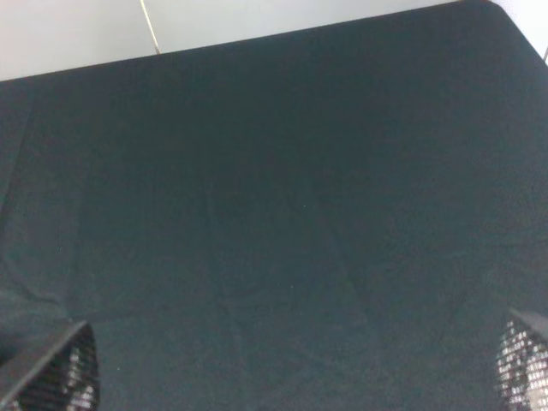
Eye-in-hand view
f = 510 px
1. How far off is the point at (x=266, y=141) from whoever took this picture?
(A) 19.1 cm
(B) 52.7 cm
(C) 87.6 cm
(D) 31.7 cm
B
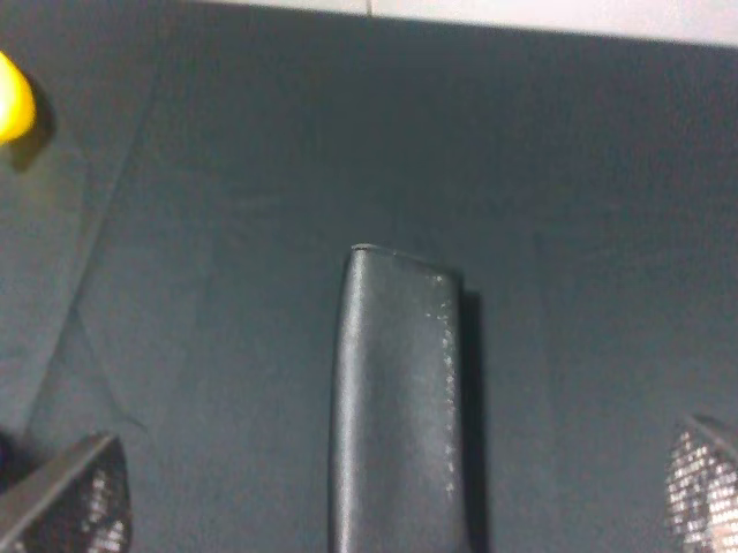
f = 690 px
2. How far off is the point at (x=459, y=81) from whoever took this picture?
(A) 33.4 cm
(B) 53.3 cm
B
